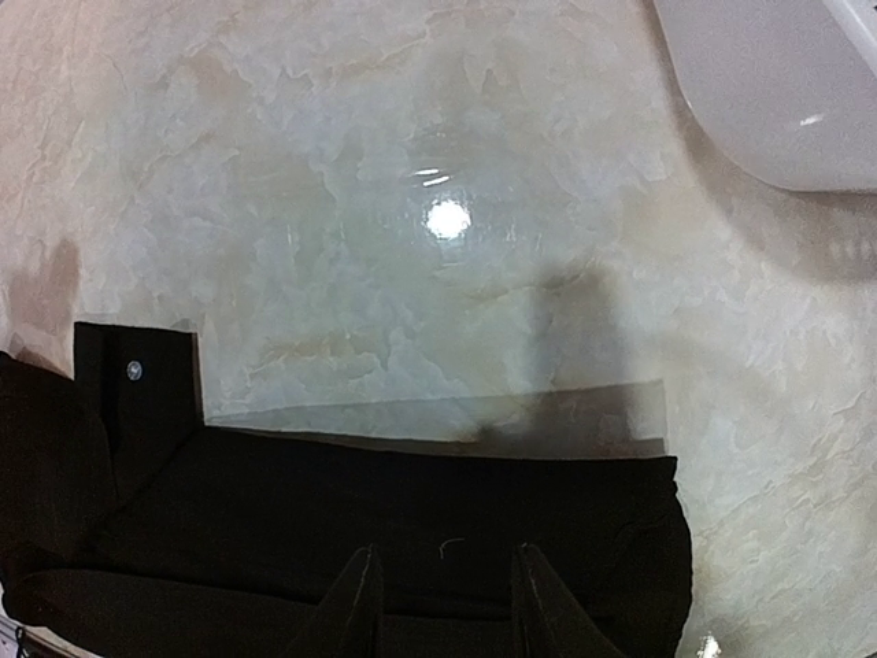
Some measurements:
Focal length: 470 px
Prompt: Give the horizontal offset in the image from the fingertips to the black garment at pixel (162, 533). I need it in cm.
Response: left by 18.7

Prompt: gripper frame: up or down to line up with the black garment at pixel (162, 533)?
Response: down

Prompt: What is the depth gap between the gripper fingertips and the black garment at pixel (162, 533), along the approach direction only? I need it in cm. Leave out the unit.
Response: 11.2

